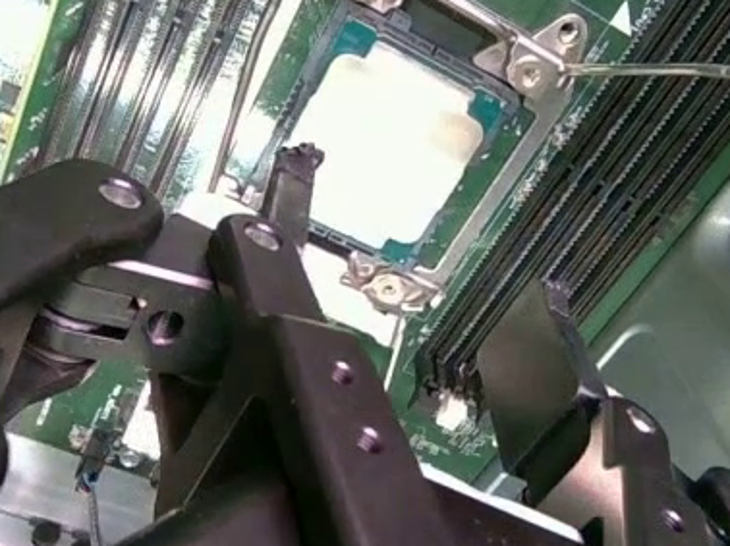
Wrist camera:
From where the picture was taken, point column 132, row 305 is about 11 centimeters away.
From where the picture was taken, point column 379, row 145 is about 19 centimeters away.
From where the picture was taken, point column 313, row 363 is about 9 centimeters away.
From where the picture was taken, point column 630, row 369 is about 22 centimeters away.
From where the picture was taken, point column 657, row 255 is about 22 centimeters away.
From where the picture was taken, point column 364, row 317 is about 22 centimeters away.
